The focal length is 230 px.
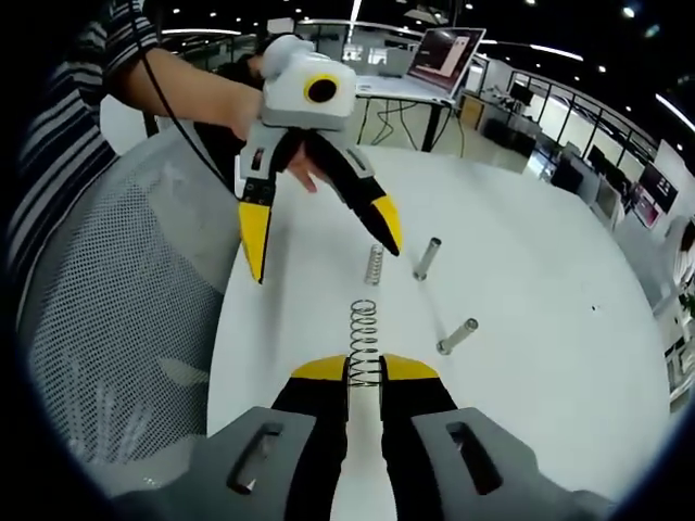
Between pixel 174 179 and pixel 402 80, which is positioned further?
pixel 402 80

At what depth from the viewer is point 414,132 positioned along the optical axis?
260.7 cm

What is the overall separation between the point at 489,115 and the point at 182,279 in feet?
16.38

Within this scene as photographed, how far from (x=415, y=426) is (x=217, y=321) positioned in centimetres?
24.4

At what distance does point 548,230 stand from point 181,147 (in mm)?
674

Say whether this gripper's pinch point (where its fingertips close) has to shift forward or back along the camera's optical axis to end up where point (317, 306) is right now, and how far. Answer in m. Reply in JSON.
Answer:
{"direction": "forward", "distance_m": 0.099}

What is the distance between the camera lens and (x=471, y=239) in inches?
12.69

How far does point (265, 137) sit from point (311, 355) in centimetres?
18.8

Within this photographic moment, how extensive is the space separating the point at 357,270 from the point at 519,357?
0.22m

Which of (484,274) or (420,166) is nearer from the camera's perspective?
(484,274)

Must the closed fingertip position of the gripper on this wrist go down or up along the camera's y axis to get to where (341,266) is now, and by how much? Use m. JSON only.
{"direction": "up", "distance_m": 0.050}

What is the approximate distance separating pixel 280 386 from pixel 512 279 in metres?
0.32

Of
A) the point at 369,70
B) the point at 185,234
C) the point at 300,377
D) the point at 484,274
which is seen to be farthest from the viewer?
the point at 369,70

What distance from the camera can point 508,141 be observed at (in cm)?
341.3

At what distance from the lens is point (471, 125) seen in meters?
3.61

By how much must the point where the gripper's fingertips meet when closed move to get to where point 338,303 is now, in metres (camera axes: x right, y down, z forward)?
(-0.023, -0.014, 0.104)

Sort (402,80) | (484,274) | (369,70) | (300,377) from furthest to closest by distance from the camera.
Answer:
(369,70), (402,80), (484,274), (300,377)

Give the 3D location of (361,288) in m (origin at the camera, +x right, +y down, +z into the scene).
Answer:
(0.005, 0.034, 0.245)

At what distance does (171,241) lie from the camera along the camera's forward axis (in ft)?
0.59

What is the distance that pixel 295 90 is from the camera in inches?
5.27

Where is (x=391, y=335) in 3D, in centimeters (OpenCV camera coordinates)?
(3.3, 7.7, 21.0)

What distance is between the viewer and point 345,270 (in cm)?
25.8

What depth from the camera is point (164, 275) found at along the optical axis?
0.17m

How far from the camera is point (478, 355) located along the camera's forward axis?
200 millimetres

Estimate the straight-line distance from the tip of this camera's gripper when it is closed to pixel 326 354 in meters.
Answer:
0.08

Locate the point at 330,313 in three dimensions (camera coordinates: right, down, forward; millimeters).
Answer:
(-26, 56, 221)

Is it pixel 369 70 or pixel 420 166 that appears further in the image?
pixel 369 70
